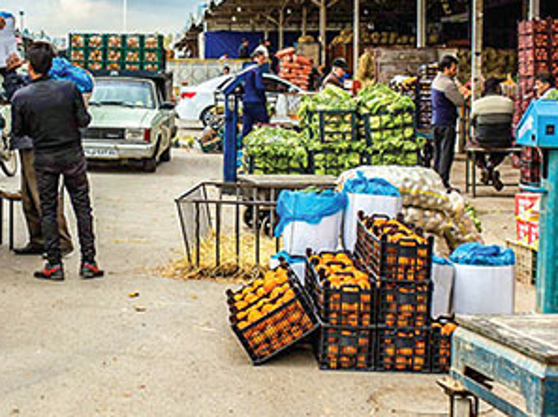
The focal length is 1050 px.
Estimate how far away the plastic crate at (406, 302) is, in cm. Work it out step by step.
Endpoints: (375, 304), (431, 304)
Real span: about 34.2 cm
Span in pixels = 431 - 375 = 56 px
Depth = focal length * real span / span in pixels = 1050 * 34.2 / 56 = 641.2 cm
